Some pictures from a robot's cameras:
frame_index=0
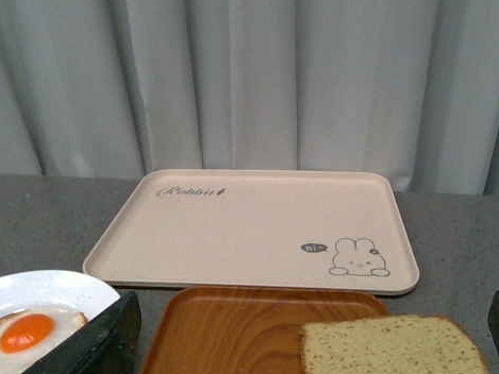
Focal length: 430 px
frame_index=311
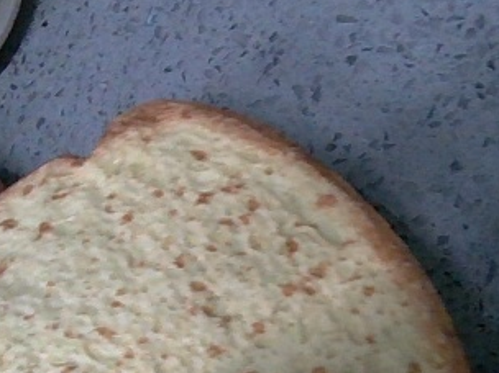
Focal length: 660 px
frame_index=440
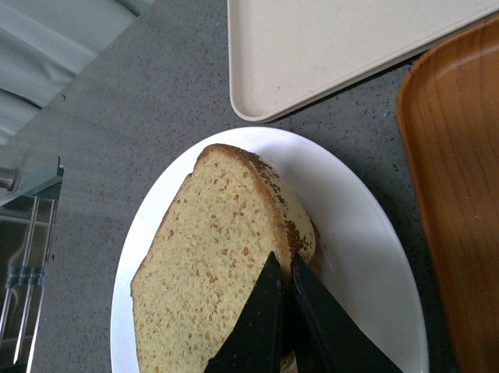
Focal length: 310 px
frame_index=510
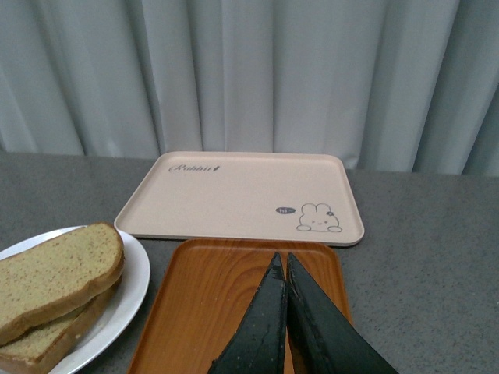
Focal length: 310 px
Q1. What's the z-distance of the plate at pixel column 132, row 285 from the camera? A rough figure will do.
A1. about 35 centimetres

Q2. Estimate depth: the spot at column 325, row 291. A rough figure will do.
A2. about 37 centimetres

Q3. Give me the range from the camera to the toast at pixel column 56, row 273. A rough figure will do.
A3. about 32 centimetres

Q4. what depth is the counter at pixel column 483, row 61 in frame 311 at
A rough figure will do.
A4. about 12 centimetres

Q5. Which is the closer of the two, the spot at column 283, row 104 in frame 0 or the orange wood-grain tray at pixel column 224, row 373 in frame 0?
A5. the orange wood-grain tray at pixel column 224, row 373 in frame 0

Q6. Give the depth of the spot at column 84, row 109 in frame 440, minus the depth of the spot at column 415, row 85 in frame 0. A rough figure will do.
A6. -7 centimetres

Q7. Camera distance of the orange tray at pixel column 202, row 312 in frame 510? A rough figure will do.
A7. about 35 centimetres

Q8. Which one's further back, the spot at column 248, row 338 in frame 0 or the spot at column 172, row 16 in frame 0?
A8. the spot at column 172, row 16 in frame 0

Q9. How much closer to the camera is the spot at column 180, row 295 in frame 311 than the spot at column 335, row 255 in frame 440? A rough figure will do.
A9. 4 centimetres

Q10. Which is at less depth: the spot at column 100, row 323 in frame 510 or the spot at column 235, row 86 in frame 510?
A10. the spot at column 100, row 323 in frame 510

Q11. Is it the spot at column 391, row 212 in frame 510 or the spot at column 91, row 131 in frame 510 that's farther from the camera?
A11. the spot at column 91, row 131 in frame 510

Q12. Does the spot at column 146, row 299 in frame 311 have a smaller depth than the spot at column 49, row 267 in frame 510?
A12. yes

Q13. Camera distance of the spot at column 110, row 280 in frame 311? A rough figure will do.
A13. about 11 centimetres

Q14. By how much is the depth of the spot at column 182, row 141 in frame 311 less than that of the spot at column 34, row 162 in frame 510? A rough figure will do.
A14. 56 centimetres

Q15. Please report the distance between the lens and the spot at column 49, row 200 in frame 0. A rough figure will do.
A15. about 65 centimetres

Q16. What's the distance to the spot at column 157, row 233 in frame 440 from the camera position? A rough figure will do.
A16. about 18 centimetres

